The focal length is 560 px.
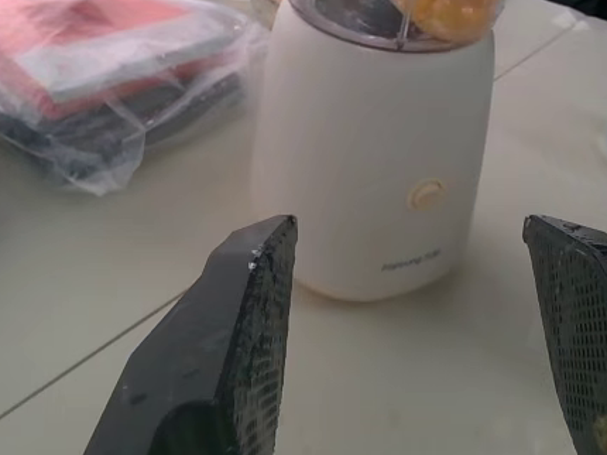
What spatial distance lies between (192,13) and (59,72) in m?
0.118

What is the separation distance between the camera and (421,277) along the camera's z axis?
0.309 m

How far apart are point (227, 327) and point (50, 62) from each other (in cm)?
36.8

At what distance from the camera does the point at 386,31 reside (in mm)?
232

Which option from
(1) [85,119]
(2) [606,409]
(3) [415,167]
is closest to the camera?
(2) [606,409]

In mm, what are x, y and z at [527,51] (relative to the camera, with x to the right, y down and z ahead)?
(239, -188, 567)

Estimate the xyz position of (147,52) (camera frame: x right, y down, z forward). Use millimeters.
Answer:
(-109, -123, 396)

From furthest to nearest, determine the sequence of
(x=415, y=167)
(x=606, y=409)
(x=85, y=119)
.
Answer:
(x=85, y=119) → (x=415, y=167) → (x=606, y=409)

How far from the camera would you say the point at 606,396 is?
0.227 ft

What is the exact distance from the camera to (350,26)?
237mm

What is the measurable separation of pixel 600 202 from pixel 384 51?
0.252 metres

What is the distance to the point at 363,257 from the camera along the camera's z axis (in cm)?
29.1

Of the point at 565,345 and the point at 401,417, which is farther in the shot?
the point at 401,417

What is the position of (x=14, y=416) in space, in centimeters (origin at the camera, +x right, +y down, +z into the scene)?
(-13.1, 8.6, 27.3)

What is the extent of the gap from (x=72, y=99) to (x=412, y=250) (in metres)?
0.229

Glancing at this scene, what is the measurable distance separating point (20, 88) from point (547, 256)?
36.4 centimetres

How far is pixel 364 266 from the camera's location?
11.58 inches

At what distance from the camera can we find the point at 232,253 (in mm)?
79

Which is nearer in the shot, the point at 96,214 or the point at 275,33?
the point at 275,33

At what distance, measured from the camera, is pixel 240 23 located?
43.6 cm

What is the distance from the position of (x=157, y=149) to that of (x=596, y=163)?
338 millimetres

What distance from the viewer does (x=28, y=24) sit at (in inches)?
16.14
